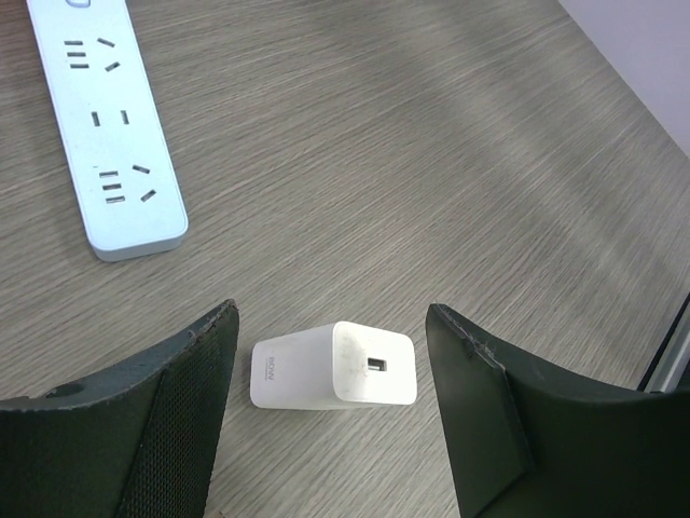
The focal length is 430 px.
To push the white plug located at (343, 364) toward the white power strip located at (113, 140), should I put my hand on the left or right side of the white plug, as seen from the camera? right
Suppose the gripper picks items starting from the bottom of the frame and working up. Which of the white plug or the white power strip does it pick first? the white plug
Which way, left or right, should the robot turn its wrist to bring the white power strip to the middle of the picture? left
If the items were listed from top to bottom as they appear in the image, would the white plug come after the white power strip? yes
